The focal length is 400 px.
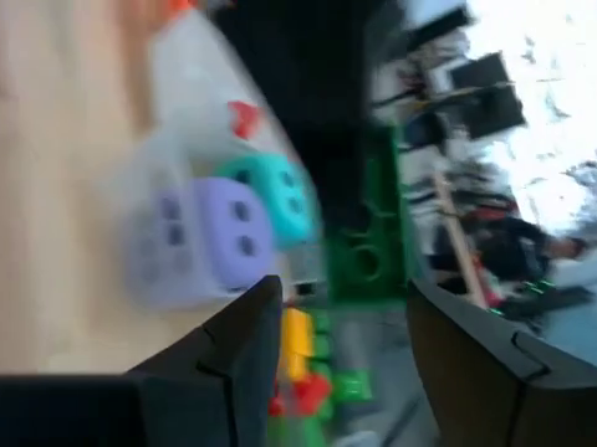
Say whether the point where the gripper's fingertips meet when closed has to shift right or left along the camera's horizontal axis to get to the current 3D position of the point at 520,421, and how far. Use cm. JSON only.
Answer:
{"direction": "right", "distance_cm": 1.9}

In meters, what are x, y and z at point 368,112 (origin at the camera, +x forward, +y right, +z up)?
(0.129, 0.022, 0.035)

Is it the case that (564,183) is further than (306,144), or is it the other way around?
(564,183)

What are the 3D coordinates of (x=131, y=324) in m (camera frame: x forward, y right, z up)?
(0.292, -0.119, -0.073)

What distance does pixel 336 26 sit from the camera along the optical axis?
11.3 cm

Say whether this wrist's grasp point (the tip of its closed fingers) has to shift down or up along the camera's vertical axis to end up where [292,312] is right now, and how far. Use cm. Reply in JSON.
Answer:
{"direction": "down", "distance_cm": 5.8}

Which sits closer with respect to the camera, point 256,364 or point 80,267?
point 256,364

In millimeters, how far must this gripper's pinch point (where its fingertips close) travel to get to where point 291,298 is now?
242

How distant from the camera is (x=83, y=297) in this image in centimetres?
26.8

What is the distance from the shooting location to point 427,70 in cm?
356.4

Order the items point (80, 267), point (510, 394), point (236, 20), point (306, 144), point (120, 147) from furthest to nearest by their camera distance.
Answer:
point (120, 147)
point (80, 267)
point (306, 144)
point (236, 20)
point (510, 394)

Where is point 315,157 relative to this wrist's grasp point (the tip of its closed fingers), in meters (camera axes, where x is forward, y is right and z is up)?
(0.027, -0.007, 0.041)

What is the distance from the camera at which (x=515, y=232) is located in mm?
3106

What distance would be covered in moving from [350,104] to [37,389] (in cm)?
11.2

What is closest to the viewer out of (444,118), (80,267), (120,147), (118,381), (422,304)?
(118,381)

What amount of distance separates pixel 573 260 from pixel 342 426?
151.35 inches

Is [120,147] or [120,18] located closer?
[120,147]

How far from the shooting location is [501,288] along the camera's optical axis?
10.426ft

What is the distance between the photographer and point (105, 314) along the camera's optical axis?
0.907ft

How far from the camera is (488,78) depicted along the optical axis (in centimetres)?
315.7

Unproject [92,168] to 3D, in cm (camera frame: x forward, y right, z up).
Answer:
(30.7, -15.4, 4.1)

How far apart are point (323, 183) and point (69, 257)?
0.210 meters

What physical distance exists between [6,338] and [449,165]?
366.8 cm

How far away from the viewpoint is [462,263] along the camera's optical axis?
10.175ft

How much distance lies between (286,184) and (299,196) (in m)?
0.021

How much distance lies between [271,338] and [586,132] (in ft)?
13.910

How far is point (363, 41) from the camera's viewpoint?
0.114 meters
